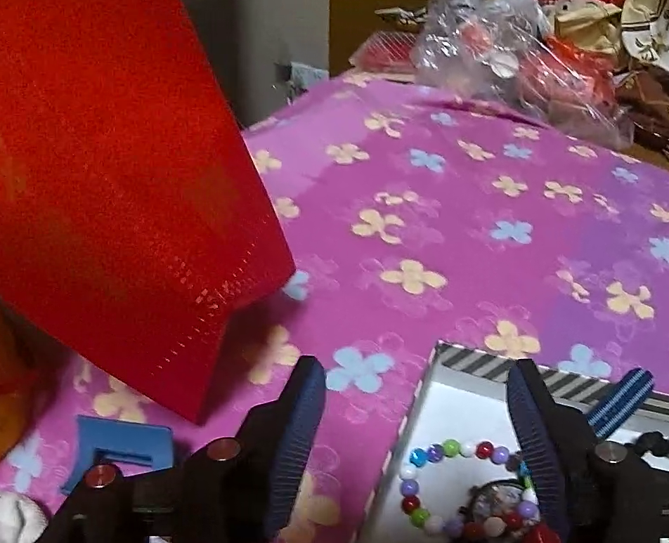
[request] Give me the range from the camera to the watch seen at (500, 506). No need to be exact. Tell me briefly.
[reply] Estimated at 17 cm.
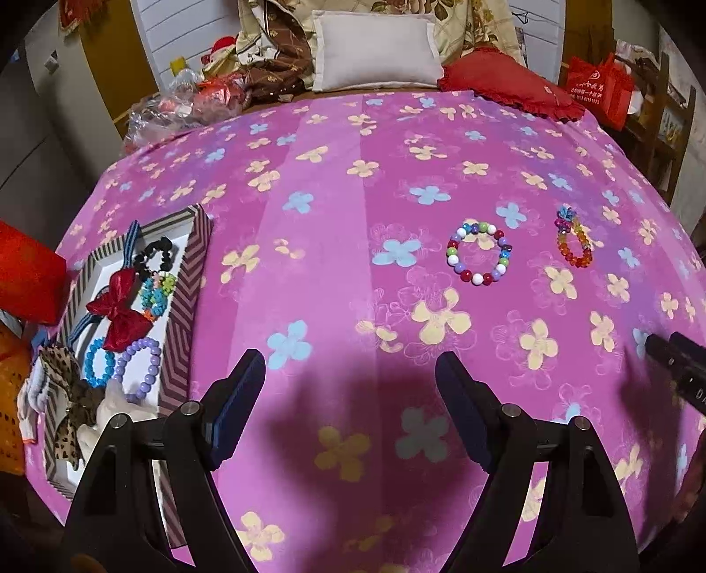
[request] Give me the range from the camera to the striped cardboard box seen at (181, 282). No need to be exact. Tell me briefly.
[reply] Estimated at 21 cm.
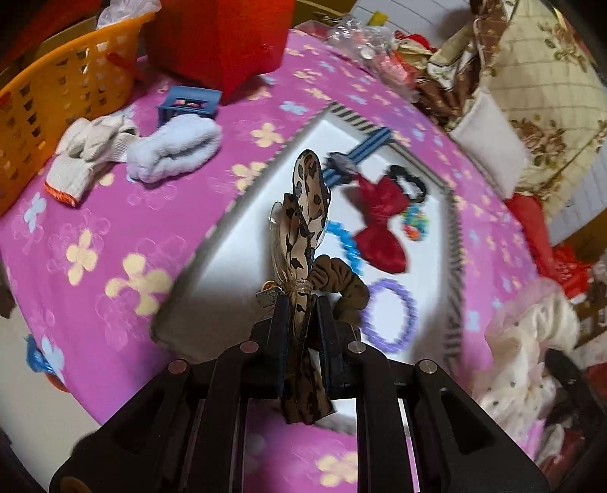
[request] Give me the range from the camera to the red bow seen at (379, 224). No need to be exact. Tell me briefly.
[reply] Estimated at 22 cm.
